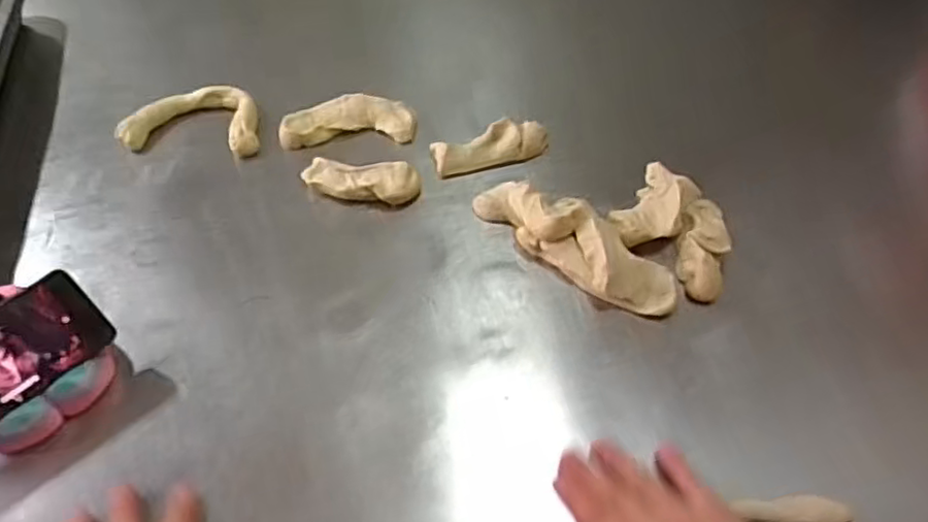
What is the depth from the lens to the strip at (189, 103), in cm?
73.7
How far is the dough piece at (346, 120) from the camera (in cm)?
73.8
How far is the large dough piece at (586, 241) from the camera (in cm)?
62.4
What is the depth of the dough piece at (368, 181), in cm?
68.2
